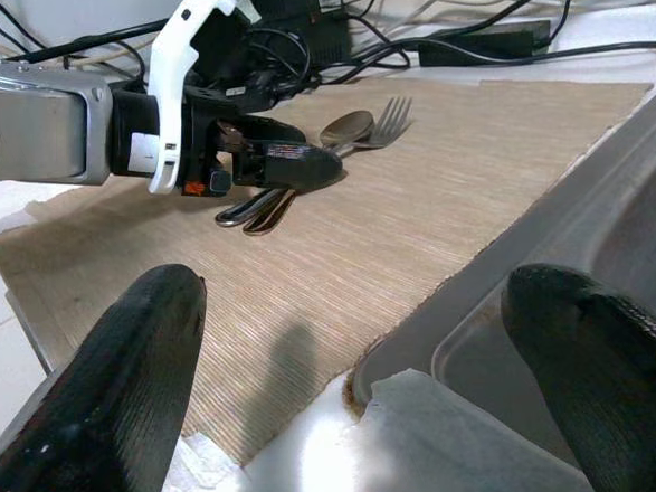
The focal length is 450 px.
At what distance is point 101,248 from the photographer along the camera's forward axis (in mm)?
277

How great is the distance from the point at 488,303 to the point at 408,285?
0.033 metres

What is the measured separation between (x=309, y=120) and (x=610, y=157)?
0.858 ft

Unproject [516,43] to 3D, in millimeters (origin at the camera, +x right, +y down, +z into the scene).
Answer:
(195, -209, 459)

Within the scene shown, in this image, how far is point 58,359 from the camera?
18.9 centimetres

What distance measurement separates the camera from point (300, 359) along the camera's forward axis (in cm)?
16.0

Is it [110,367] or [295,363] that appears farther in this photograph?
[295,363]

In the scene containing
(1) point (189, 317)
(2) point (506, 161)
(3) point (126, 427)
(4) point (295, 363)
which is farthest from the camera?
(2) point (506, 161)

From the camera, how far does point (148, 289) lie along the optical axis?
81mm

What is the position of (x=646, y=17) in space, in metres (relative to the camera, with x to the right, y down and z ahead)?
(0.302, -0.217, 0.424)

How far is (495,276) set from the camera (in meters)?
0.179

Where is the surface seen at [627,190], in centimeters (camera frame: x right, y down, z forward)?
(15.3, -2.8, 22.7)

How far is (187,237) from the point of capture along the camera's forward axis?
26.6 centimetres

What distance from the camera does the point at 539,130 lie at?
0.306 m

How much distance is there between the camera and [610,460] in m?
0.070

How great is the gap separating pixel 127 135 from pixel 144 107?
1.8 cm

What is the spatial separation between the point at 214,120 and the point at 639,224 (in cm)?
24.1

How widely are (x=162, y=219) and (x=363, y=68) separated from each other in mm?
321

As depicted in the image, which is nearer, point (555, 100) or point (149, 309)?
point (149, 309)

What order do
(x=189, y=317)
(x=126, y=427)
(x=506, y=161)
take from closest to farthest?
(x=126, y=427)
(x=189, y=317)
(x=506, y=161)

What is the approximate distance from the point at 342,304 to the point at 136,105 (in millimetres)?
158

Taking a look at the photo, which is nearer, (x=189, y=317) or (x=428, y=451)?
(x=189, y=317)

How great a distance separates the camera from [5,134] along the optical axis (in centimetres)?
20.5
